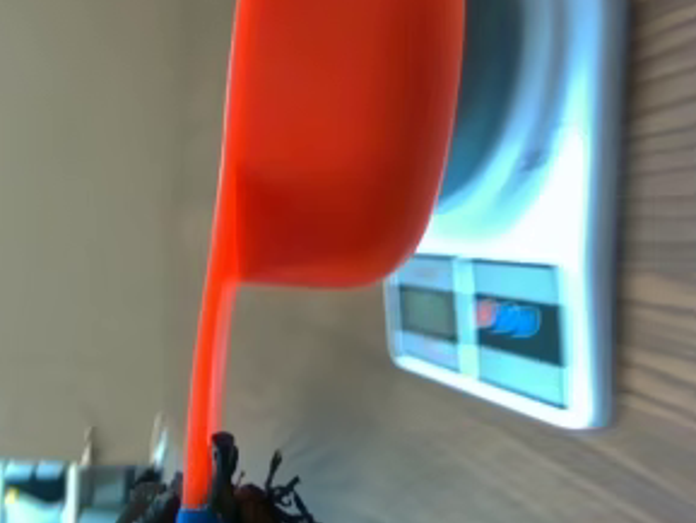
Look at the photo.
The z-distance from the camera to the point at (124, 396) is 112.3 cm.
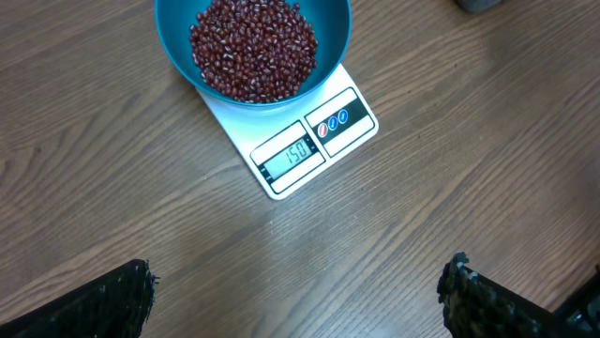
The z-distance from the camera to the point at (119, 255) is 31.6 cm.
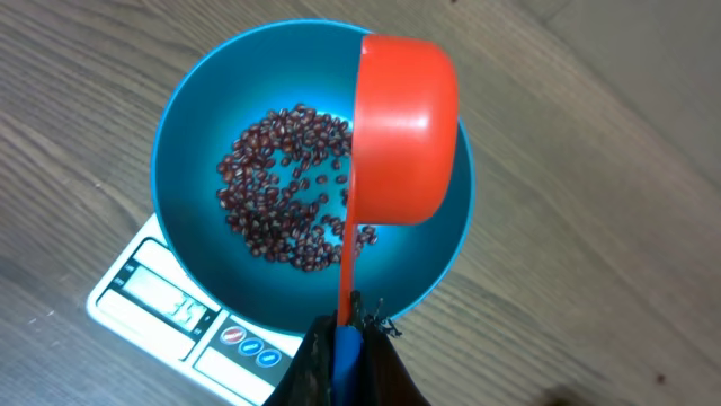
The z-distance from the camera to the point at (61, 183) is 24.7 cm.
